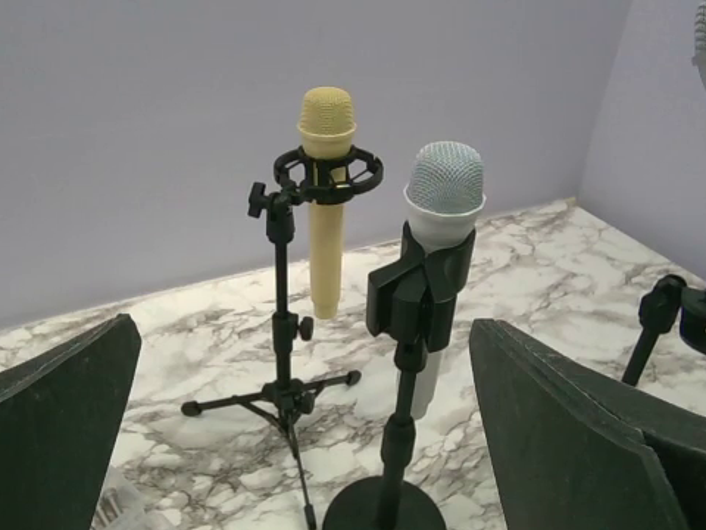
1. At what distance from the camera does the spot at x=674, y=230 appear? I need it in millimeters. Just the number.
952
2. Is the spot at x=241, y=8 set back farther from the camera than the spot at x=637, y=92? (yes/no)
no
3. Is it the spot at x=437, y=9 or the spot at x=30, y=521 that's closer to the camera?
spot at x=30, y=521
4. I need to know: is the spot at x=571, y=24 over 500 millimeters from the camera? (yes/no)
yes
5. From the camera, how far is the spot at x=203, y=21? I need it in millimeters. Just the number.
646
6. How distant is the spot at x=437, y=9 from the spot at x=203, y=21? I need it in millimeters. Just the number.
320
